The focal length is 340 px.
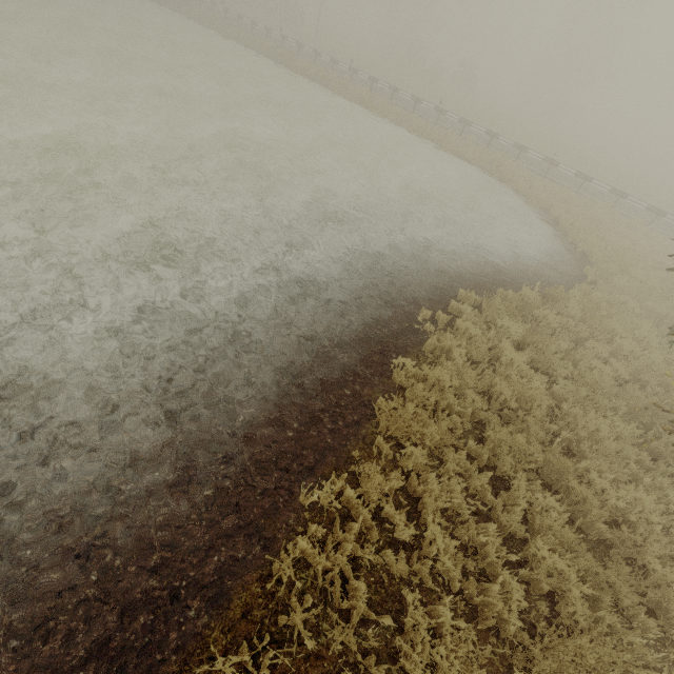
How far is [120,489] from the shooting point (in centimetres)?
388

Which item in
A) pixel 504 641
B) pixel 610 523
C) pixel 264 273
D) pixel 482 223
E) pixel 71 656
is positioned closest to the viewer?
pixel 71 656

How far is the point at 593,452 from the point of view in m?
5.83

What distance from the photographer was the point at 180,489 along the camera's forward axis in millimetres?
4023

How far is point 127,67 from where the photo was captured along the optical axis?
16.1 metres

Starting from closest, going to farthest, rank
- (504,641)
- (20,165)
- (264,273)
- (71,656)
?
1. (71,656)
2. (504,641)
3. (264,273)
4. (20,165)

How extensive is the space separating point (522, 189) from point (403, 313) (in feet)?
47.1

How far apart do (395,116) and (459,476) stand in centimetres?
2286

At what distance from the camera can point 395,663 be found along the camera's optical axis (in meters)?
3.40

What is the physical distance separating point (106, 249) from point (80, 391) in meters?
3.58

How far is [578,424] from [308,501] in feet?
15.9

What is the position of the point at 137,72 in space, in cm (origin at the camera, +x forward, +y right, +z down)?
(1605, -950, -1261)

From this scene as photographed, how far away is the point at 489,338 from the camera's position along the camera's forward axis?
745cm

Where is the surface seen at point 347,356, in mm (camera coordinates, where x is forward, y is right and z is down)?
(6227, 185, 360)

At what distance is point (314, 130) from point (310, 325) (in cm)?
1436

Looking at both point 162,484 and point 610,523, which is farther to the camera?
point 610,523

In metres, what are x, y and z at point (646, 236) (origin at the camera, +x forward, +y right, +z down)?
(15.94, 14.62, -4.76)

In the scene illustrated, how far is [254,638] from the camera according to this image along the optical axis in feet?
10.4

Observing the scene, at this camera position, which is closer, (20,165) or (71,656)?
(71,656)

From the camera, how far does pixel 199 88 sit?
16672mm

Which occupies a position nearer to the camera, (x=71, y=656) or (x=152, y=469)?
(x=71, y=656)

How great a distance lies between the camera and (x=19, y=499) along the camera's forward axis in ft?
11.8

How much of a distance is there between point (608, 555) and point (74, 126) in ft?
54.2
